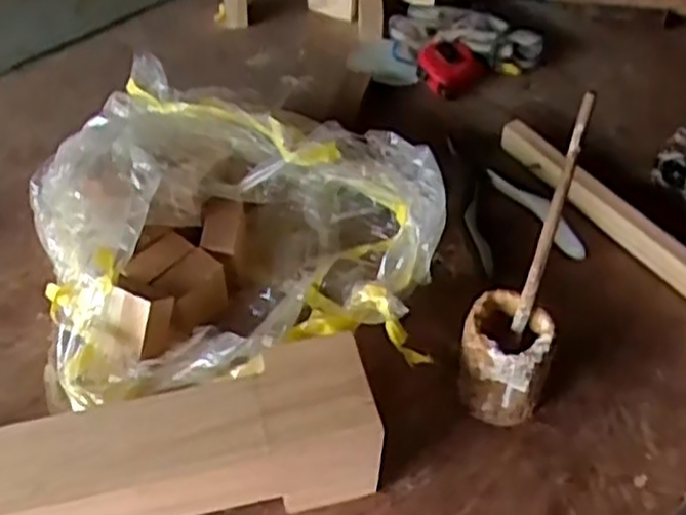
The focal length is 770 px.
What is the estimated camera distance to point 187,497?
512 millimetres

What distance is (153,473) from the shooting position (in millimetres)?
496

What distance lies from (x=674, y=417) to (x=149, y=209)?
45.8cm

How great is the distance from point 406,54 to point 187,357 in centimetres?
45.7

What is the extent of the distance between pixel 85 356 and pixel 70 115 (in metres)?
0.364

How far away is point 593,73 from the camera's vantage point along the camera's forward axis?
0.857 meters

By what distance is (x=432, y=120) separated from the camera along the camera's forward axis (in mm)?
843

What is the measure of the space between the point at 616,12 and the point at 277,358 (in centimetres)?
61.0

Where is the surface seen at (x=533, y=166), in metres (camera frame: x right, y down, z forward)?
(0.188, -0.090, 0.771)

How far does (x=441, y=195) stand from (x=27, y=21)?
5.268 feet

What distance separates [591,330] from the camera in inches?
26.56

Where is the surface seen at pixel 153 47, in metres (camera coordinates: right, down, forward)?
(-0.238, -0.263, 0.950)

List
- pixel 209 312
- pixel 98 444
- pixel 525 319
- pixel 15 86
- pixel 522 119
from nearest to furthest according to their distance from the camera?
1. pixel 98 444
2. pixel 525 319
3. pixel 209 312
4. pixel 522 119
5. pixel 15 86

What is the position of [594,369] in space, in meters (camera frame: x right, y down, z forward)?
(0.211, 0.094, 0.658)

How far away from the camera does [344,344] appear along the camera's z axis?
1.812 ft

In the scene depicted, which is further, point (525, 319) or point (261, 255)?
point (261, 255)

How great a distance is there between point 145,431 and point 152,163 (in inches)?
9.37

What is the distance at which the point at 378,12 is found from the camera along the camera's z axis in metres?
0.924

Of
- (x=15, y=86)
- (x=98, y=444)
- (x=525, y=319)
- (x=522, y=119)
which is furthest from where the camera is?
(x=15, y=86)

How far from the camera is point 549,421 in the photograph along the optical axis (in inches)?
24.56

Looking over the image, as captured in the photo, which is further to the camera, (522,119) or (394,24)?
(394,24)

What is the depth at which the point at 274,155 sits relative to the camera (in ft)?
2.226

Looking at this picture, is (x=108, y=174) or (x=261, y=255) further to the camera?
(x=261, y=255)
